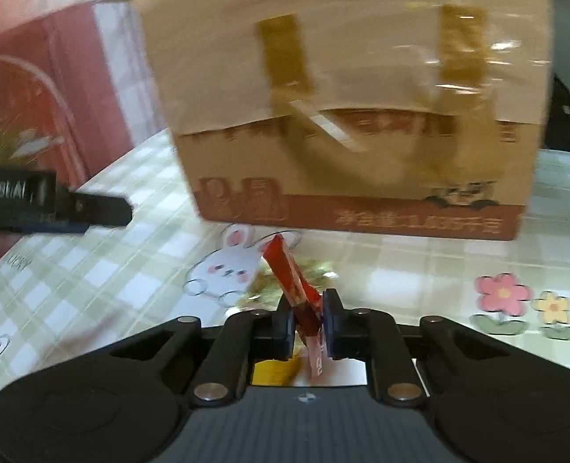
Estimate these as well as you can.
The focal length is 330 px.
When you look at this picture and think about how far things are from the camera, which would you say is nearer, the spot at 480,1 or the spot at 256,323?
spot at 256,323

When you look at this picture and think about how far things are from the camera, which would you say is nearer, the spot at 517,119 or the spot at 241,103?
spot at 517,119

When you look at this picture and think about how far things are from the camera, which would you say is nearer, the spot at 494,246 or the spot at 334,0?
spot at 334,0

The spot at 480,1 and the spot at 334,0: distance? [centimetres] Just the number.
8.4

What's the camera's distance to the spot at 569,298? [centimetres] Just the number.
16.0

The spot at 256,323 from the spot at 517,119, distance? [centimetres] Just the number.
18.8

